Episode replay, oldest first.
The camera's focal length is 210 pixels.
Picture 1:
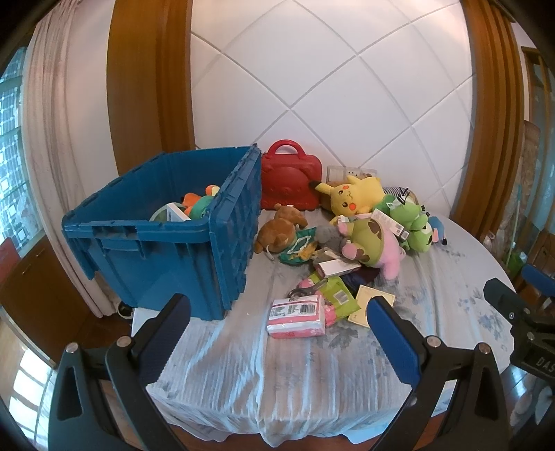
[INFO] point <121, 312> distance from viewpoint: 114 cm
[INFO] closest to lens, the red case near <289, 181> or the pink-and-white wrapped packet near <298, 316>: The pink-and-white wrapped packet
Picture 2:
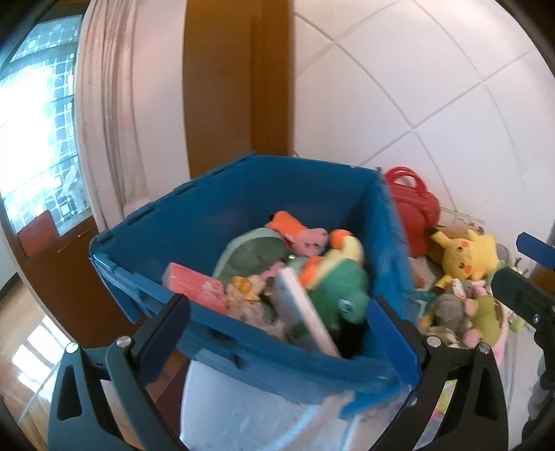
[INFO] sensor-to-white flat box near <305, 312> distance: 24 cm
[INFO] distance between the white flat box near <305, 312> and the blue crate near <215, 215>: 35 cm
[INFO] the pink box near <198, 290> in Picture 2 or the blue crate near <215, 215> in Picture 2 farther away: The blue crate
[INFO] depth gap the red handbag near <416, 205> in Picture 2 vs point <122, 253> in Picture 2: 30 cm
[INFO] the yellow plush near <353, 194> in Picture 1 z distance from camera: 73 cm
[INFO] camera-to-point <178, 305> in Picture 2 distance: 9 cm
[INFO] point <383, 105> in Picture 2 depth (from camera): 57 cm
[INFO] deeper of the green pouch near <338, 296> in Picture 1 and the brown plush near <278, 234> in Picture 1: The brown plush
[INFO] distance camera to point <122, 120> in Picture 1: 67 cm
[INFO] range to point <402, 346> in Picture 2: 7 cm
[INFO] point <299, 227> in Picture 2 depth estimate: 66 cm
